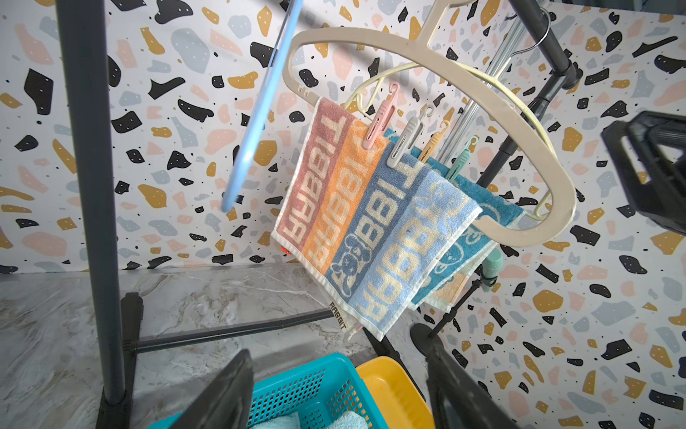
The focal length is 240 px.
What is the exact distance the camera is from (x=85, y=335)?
436 mm

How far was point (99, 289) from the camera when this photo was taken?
24.1 cm

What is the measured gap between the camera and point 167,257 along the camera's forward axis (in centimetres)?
58.2

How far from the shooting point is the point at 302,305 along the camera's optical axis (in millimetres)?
685

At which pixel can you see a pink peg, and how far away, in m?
(381, 118), 0.287 m

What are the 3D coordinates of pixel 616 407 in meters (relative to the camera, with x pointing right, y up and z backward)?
(0.621, -0.385, -0.536)

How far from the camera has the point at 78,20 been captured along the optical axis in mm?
127

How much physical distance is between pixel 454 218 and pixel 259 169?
0.47 meters

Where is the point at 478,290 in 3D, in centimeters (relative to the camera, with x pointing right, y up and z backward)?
(44.0, -19.8, -75.9)

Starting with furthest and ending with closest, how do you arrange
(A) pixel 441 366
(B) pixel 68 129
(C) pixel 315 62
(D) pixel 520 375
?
(D) pixel 520 375
(C) pixel 315 62
(B) pixel 68 129
(A) pixel 441 366

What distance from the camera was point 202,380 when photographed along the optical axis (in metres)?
0.45

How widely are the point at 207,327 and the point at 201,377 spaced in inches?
4.09

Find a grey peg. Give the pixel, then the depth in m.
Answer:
(406, 143), 0.274 m

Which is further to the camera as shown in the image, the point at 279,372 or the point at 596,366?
the point at 596,366

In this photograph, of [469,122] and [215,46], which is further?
[469,122]

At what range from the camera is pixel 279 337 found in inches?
22.92

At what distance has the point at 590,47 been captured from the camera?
0.57m

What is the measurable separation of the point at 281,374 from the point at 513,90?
873 mm

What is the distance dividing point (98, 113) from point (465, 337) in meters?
0.95

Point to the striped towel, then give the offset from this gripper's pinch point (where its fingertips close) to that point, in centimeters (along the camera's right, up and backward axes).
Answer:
[370, 222], offset (4.2, 5.1, -22.5)
